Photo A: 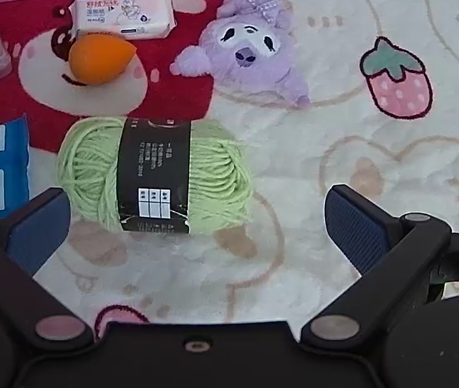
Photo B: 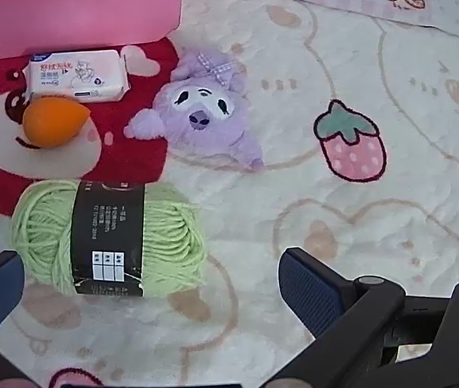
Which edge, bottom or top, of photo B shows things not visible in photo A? top
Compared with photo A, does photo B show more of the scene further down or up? up
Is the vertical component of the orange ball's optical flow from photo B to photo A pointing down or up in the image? up
